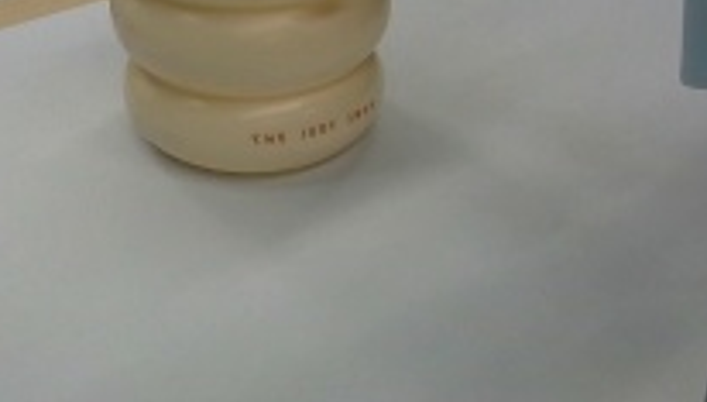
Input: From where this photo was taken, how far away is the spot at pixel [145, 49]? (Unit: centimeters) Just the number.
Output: 25.7
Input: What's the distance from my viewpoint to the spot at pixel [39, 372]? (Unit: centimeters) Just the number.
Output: 20.3
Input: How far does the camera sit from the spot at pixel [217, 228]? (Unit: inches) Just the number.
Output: 10.2
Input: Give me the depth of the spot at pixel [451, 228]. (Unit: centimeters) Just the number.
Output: 26.5
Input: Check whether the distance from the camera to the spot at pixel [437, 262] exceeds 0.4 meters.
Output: no
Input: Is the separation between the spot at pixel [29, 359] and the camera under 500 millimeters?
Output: yes
